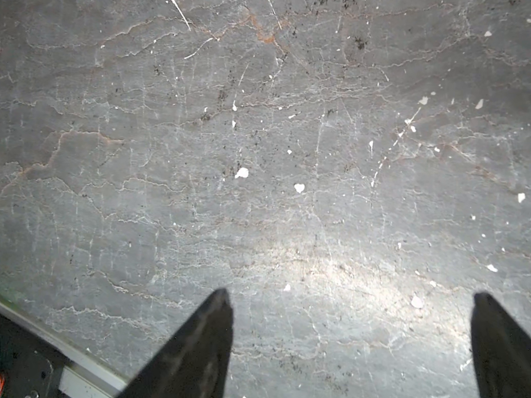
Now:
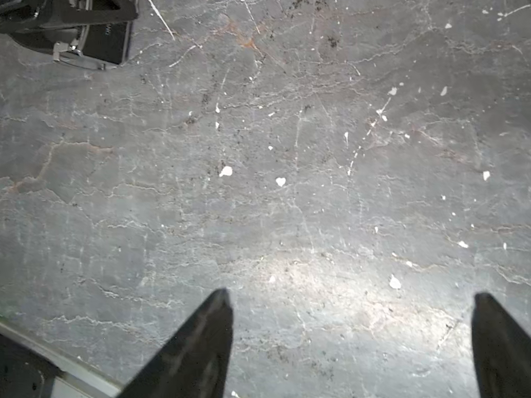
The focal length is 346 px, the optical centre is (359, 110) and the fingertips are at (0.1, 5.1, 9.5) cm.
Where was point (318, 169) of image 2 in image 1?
[340, 178]
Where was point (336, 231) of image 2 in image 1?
[356, 243]
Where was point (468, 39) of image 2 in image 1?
[509, 49]
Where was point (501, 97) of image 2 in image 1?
out of view
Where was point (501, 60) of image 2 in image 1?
out of view
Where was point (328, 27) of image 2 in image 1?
[356, 27]
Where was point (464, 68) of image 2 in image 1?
[503, 81]
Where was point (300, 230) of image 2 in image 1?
[318, 239]
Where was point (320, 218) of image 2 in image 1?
[339, 229]
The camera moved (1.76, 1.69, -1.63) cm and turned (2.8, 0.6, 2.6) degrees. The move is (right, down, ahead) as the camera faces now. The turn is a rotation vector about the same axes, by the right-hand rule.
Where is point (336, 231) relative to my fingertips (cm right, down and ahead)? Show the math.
In image 1: (356, 243)
Lens distortion: small
Without the rotation = (356, 243) rotated by (-2.8, -0.6, -2.6) degrees = (359, 263)
Shift in y = 263 - 231 = 32 px
Pixels from centre = 263 - 110 = 153 px
Depth = (focal length * move down - pixels from centre * move ahead) / shift = (346 * 1.69 - 153 * (-1.63)) / 32 = (584.74 - (-249.39)) / 32 = 834.13 / 32 = 26.1 cm
Right of the camera ≈ -1.7 cm
Down from the camera ≈ 8.5 cm
From the fingertips = (right, down, depth) - fingertips = (-1.7, 8.5, 26.1) - (0.1, 5.1, 9.5) = (-1.8, 3.4, 16.6) cm
Between the fingers? no
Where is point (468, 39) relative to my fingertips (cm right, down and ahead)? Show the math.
In image 1: (509, 49)
Lens distortion: small
Without the rotation = (509, 49) rotated by (-2.8, -0.6, -2.6) degrees = (501, 60)
Shift in x = 501 - 468 = 33 px
Pixels from centre = 501 - 359 = 142 px
Depth = (focal length * move right - pixels from centre * move ahead) / shift = (346 * 1.76 - 142 * (-1.63)) / 33 = (608.96 - (-231.46)) / 33 = 840.42 / 33 = 25.5 cm
Right of the camera ≈ 8.1 cm
Down from the camera ≈ -4.9 cm
From the fingertips = (right, down, depth) - fingertips = (8.1, -4.9, 25.5) - (0.1, 5.1, 9.5) = (8.0, -10.0, 16.0) cm
Between the fingers? no
